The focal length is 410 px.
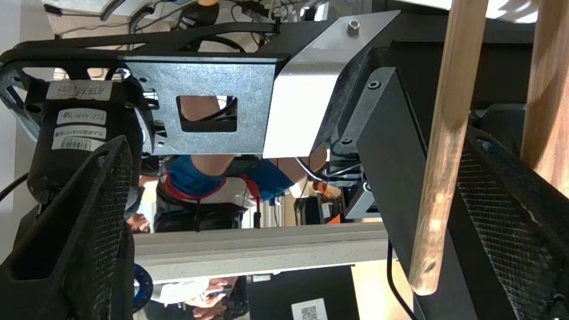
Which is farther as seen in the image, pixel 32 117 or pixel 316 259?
pixel 316 259

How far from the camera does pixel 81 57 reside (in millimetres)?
303

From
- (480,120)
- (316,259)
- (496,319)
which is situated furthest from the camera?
(316,259)

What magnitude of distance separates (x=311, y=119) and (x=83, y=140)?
0.654 ft

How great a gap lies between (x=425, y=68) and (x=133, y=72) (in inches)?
9.23

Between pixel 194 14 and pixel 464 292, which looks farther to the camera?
pixel 194 14

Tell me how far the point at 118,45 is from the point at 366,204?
1.146ft

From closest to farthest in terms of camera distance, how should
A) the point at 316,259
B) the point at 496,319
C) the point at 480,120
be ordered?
the point at 496,319 → the point at 480,120 → the point at 316,259

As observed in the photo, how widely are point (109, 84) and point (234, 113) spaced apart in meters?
0.117

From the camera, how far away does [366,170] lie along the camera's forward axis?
41.8 centimetres

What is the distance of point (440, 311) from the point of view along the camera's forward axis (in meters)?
0.285

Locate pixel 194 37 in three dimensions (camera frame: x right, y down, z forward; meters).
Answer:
(-0.073, -0.098, 0.320)

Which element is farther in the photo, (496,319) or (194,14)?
(194,14)

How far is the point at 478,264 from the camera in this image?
0.260m

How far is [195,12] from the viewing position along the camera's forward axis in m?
1.333

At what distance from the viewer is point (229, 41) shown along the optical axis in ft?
1.071

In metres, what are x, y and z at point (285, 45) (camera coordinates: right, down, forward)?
(-0.001, -0.091, 0.325)

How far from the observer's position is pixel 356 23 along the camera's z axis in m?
0.342

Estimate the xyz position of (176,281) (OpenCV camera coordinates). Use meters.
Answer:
(-0.244, 0.270, 0.878)

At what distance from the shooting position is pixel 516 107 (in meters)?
0.333

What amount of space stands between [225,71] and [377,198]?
190 mm

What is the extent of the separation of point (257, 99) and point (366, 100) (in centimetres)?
9.8

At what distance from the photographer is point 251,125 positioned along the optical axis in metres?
0.386
